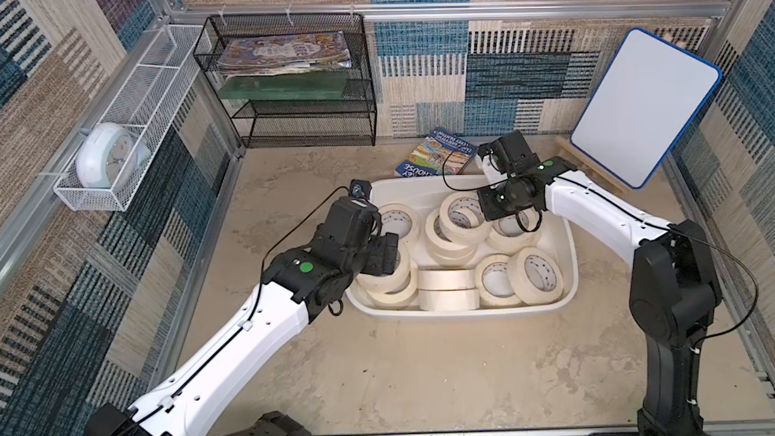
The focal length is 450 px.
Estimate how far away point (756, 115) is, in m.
0.927
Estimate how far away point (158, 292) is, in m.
0.912
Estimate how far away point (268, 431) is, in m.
0.625
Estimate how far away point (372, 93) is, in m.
1.138
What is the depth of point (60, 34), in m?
0.692
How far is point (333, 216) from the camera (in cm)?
58.8
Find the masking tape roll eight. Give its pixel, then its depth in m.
(429, 299), 0.852 m
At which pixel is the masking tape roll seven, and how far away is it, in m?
(446, 278), 0.873 m
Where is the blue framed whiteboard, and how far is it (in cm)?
(649, 99), 88.9 cm
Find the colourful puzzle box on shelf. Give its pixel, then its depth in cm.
(247, 54), 86.0 cm
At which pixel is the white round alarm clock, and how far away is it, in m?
(107, 158), 0.631 m
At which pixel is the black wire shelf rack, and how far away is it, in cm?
(288, 82), 103.1 cm
